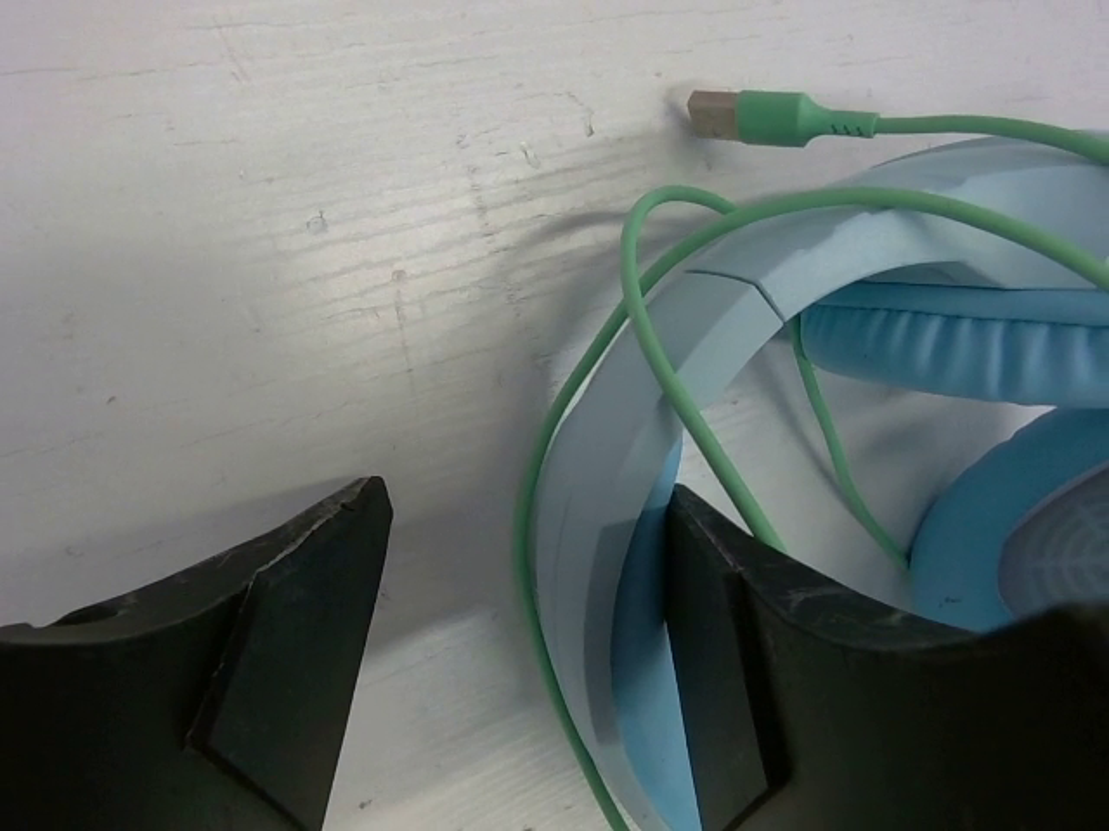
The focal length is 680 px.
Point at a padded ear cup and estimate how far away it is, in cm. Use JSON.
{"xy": [988, 345], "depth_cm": 13.3}
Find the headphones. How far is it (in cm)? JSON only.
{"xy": [941, 272], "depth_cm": 13.5}
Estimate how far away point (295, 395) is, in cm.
14.4
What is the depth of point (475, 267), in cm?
15.6
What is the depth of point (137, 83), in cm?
12.5
